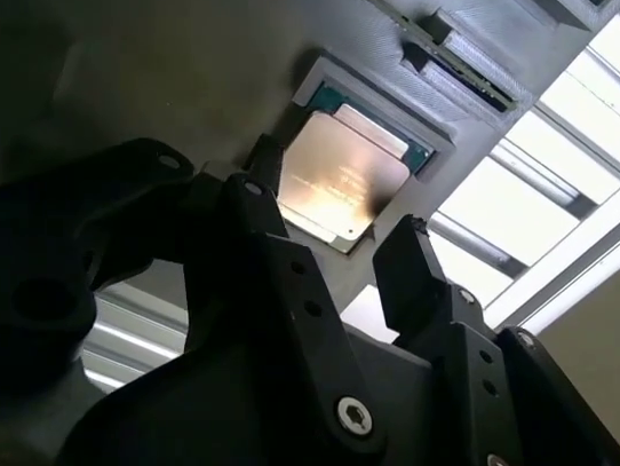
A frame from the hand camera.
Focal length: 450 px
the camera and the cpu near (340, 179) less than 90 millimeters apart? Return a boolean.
false
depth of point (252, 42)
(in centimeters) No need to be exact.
15 centimeters
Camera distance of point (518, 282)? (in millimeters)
213 millimeters
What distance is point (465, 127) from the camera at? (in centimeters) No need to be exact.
16 centimeters
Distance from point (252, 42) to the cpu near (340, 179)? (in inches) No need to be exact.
2 inches
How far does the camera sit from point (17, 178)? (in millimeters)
177 millimeters
